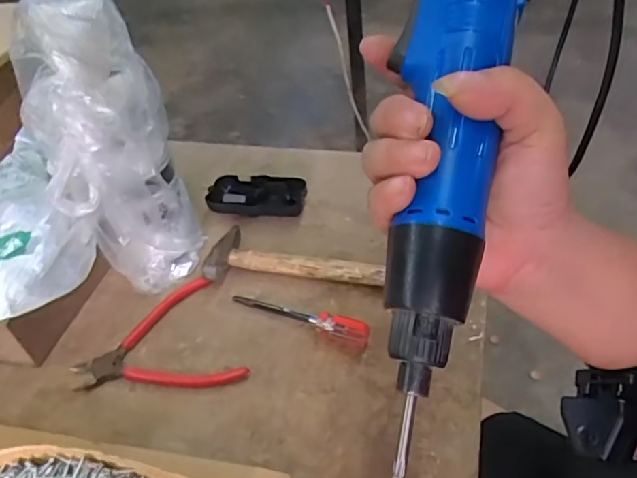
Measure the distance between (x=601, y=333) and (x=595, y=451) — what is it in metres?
0.06

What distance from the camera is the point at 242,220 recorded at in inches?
23.43

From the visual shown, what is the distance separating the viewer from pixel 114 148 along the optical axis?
0.43 metres

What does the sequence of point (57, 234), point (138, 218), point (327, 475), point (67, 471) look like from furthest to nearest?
1. point (138, 218)
2. point (57, 234)
3. point (327, 475)
4. point (67, 471)

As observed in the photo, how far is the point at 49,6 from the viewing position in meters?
0.40

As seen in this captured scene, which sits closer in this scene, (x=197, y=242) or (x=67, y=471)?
(x=67, y=471)

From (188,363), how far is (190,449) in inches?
3.17

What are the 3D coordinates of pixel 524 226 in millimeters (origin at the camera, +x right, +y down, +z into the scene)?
(86, -5, 221)

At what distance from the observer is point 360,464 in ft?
1.29

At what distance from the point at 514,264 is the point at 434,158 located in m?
0.06

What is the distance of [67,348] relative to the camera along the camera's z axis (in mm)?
505

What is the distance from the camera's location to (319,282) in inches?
20.43

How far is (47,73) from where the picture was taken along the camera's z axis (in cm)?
40.9

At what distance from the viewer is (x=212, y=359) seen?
0.48m

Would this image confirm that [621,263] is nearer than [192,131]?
Yes

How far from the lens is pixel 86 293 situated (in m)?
0.52

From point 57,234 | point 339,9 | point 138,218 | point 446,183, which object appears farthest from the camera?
point 339,9

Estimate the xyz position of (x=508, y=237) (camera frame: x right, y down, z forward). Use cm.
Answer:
(8.1, -0.1, 22.6)

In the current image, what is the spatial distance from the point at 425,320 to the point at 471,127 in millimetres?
78

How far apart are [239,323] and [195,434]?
0.354ft

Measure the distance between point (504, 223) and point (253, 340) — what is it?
309 mm

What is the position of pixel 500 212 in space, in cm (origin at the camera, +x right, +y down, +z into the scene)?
(7.7, -1.1, 22.5)

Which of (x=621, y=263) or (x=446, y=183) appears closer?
(x=446, y=183)
